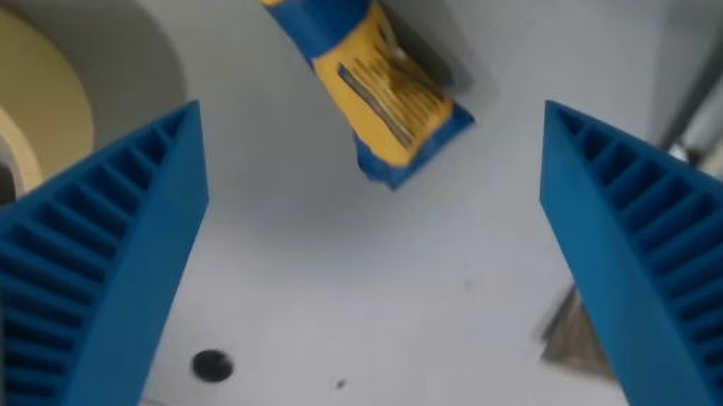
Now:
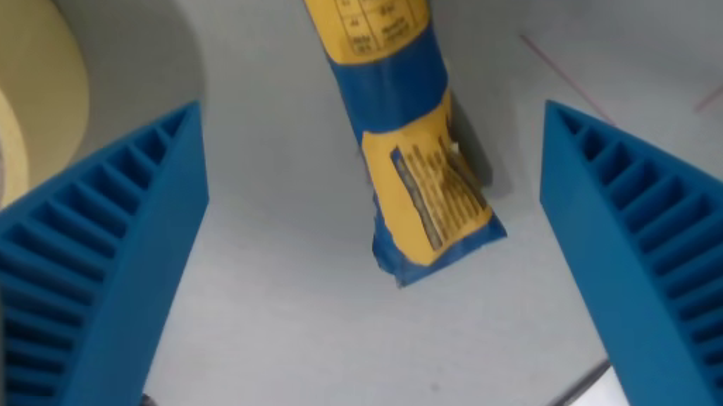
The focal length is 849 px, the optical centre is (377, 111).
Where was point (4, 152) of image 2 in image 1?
[16, 157]
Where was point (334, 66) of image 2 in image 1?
[268, 8]
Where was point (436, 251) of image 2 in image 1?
[408, 149]
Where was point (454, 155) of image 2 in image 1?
[399, 60]
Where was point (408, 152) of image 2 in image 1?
[351, 66]
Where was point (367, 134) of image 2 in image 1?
[314, 60]
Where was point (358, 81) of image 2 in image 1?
[288, 14]
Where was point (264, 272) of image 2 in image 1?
[284, 215]
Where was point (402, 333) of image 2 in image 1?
[423, 239]
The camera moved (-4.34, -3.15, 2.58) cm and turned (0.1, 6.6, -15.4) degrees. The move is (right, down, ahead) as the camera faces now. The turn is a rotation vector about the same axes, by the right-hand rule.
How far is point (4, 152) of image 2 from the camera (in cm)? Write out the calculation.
In image 1: (16, 157)
Lens distortion: small
Without the rotation = (16, 157) rotated by (-0.1, -6.6, 15.4) degrees = (-104, 44)
Disparity in x = -104 - 4 = -108 px
Pixels from centre = -104 - 377 = -481 px
Depth = (focal length * move right - pixels from centre * move ahead) / disparity = (849 * (-4.34) - (-481) * 2.58) / (-108) = (-3684.66 - (-1240.98)) / (-108) = -2443.68 / (-108) = 22.6 cm
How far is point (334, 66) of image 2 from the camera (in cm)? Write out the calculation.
In image 1: (268, 8)
Lens distortion: small
Without the rotation = (268, 8) rotated by (-0.1, -6.6, 15.4) degrees = (200, -32)
Disparity in x = 200 - 334 = -134 px
Pixels from centre = 200 - 377 = -177 px
Depth = (focal length * move right - pixels from centre * move ahead) / disparity = (849 * (-4.34) - (-177) * 2.58) / (-134) = (-3684.66 - (-456.66)) / (-134) = -3228 / (-134) = 24.1 cm
